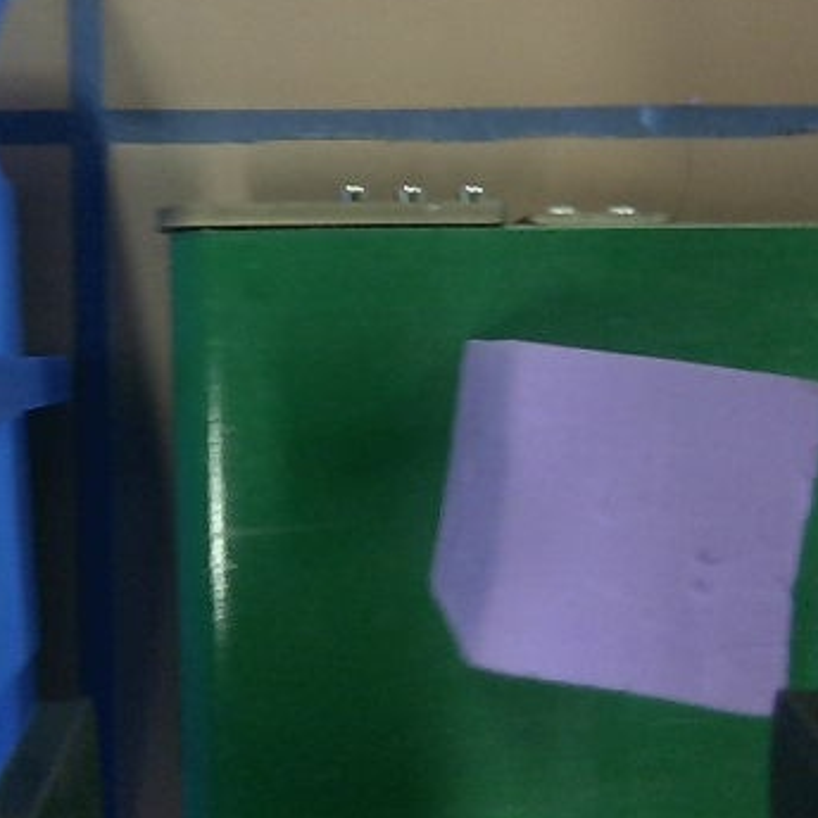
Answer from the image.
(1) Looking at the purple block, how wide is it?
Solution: 8.2cm
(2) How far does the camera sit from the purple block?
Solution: 25.0cm
